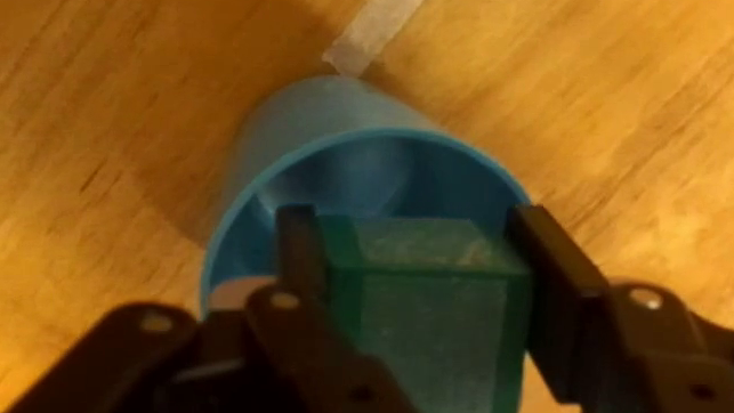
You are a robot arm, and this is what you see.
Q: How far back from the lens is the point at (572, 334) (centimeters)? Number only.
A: 14.0
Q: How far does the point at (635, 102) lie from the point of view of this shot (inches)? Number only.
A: 10.5
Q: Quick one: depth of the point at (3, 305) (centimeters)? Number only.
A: 26.0
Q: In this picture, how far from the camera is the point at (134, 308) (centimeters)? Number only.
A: 11.5
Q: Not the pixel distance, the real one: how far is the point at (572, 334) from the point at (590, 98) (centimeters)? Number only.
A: 13.9
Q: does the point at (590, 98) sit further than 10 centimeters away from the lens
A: Yes.
